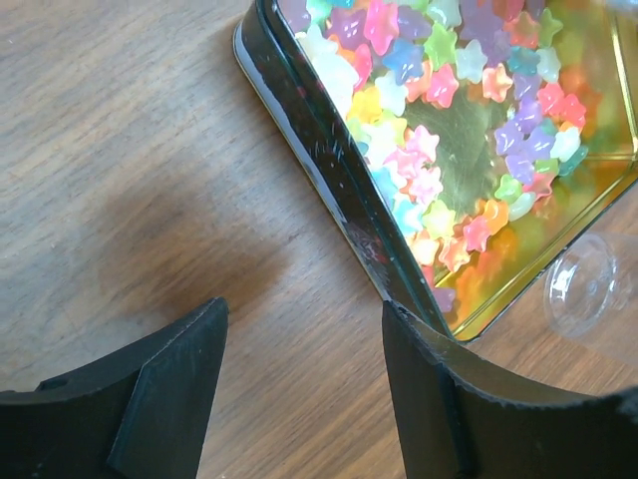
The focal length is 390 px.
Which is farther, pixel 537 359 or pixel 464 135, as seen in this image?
pixel 537 359

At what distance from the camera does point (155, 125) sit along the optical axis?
0.159 m

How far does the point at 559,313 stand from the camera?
29.1 centimetres

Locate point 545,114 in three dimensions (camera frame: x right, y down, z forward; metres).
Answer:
(0.128, -0.075, 0.224)

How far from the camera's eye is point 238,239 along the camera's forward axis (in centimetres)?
18.2

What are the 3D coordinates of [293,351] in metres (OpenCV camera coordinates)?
(-0.017, 0.057, 0.204)

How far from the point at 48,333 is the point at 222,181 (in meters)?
0.095

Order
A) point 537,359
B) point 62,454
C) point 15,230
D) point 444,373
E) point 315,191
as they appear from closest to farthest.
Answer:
point 62,454, point 444,373, point 15,230, point 315,191, point 537,359

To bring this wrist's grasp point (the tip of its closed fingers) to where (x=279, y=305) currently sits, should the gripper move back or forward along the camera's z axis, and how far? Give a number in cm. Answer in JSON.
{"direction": "forward", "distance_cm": 4.8}

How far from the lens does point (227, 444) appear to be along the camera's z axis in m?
0.199

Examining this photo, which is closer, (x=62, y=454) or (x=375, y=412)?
(x=62, y=454)

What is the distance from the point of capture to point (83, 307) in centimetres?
16.0

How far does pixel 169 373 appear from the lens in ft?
0.300

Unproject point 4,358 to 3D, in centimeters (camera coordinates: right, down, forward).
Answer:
(-12.7, 4.6, 15.2)

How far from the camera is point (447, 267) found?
218mm

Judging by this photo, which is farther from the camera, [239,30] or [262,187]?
[262,187]

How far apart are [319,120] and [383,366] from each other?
153mm

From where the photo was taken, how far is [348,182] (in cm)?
15.3

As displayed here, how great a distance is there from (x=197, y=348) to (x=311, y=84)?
0.093 m

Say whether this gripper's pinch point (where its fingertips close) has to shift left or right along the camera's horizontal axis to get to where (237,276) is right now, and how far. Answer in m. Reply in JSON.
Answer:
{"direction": "left", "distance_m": 0.034}

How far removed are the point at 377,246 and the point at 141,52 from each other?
124mm

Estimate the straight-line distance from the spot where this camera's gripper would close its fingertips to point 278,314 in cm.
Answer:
5.3

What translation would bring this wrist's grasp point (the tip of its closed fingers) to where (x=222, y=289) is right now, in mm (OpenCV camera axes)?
(-40, -2, 35)

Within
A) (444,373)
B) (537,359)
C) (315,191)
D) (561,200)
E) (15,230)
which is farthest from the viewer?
(537,359)

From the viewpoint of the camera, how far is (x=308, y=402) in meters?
0.214

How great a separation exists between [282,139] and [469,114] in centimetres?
10.2

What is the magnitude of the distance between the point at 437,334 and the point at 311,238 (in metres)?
0.103
